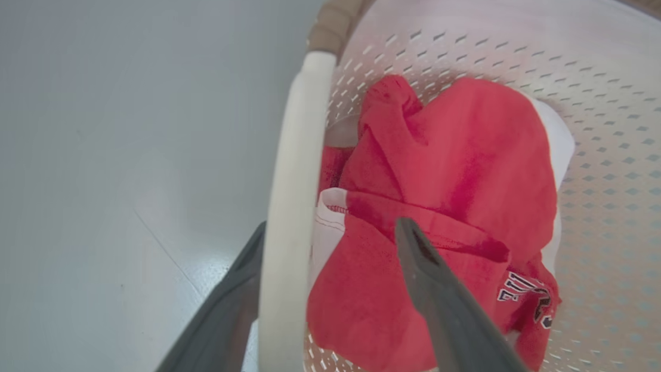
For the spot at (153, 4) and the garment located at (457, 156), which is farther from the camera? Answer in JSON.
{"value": "spot at (153, 4)"}

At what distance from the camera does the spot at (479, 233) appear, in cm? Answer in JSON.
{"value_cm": 17.3}

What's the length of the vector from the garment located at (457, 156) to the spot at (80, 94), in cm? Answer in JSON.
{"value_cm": 27.9}

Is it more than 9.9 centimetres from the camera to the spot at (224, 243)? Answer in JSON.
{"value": true}

